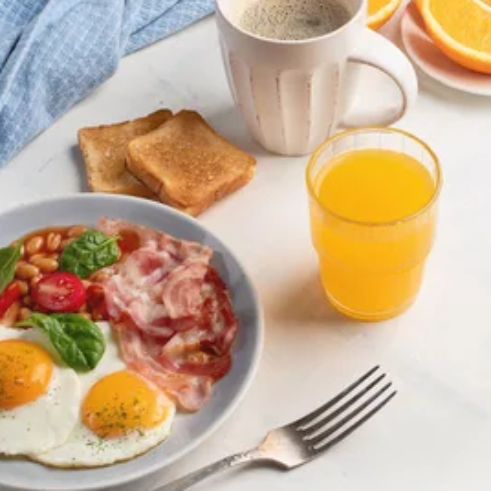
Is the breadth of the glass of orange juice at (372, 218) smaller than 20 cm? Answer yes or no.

yes

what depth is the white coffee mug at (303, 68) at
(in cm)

approx. 88 cm

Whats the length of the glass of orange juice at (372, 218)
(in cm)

approx. 10 cm

